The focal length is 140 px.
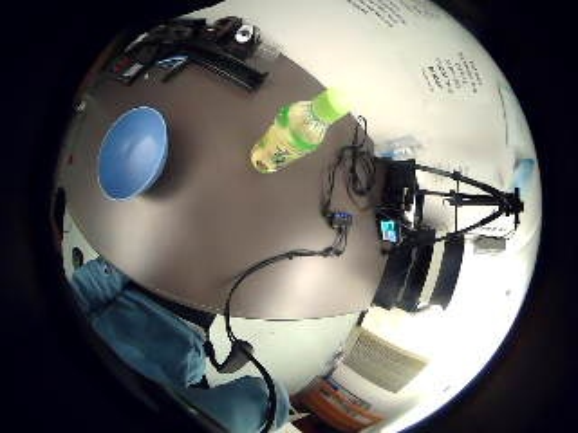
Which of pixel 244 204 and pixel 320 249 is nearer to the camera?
pixel 244 204

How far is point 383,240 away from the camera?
1.709ft

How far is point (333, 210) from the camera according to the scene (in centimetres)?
38.8

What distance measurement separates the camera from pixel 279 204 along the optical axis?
0.30m

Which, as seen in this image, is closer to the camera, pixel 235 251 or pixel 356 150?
pixel 235 251

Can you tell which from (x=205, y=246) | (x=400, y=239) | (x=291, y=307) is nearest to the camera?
(x=205, y=246)

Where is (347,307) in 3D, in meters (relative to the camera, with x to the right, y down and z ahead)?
(0.211, 0.386, 0.432)

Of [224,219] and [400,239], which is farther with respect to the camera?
[400,239]

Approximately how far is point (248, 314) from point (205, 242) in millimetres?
194

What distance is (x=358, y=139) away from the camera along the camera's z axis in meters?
0.45

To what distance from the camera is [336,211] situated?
1.275 ft

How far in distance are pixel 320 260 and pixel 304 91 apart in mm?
506

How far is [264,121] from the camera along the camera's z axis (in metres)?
0.28

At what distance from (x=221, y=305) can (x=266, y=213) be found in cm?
22.3

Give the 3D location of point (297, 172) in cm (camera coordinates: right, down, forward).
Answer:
(0.9, -8.8, 32.5)

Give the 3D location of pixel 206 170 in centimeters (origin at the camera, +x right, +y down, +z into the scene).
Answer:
(-16.0, -7.1, 22.0)

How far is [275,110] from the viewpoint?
28.7 centimetres

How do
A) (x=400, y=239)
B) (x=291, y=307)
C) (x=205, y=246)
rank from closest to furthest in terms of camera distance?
(x=205, y=246) < (x=291, y=307) < (x=400, y=239)

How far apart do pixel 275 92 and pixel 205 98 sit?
176 mm

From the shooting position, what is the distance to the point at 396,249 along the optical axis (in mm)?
610

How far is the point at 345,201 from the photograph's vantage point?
0.42 meters

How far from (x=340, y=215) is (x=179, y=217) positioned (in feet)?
1.23

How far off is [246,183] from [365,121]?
45.5 centimetres
